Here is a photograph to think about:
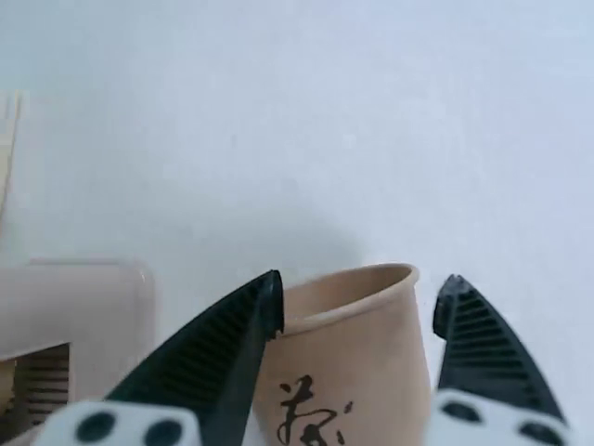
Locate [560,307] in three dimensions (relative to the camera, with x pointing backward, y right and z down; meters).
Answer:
(-0.196, 0.118, 0.039)

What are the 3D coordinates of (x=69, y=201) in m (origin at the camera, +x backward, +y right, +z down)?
(-0.211, -0.119, -0.011)

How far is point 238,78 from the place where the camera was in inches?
8.50

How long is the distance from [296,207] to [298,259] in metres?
0.026

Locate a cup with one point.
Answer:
(348, 363)

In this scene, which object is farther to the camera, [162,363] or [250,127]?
[250,127]

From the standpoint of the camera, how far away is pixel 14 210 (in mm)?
212

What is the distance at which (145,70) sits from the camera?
0.720 ft

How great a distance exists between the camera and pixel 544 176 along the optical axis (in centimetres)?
20.3

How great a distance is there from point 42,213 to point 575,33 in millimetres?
285

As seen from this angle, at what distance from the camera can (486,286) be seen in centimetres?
19.8

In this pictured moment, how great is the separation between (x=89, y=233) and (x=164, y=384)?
0.485 ft

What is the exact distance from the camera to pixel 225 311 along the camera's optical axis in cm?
11.2

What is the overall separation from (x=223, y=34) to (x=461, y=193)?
0.147 meters

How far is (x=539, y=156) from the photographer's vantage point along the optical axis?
205 mm

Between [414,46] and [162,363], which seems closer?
[162,363]

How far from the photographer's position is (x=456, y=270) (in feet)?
0.654
